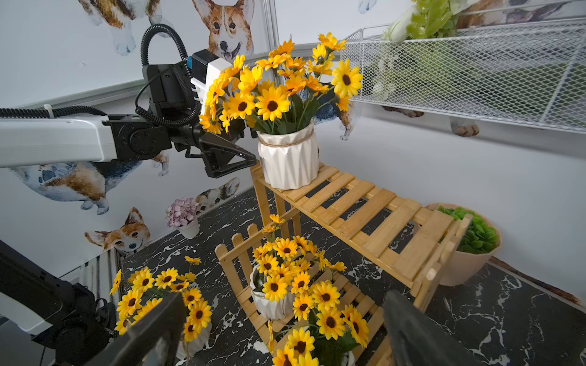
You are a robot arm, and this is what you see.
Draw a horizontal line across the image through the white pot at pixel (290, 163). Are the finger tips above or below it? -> below
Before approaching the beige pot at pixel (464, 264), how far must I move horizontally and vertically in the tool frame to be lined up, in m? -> right by 0.333m and down by 0.205m
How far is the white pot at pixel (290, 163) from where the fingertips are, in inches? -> around 8.2in
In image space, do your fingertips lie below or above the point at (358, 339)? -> above
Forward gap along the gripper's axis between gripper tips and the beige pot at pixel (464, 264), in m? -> around 0.218m
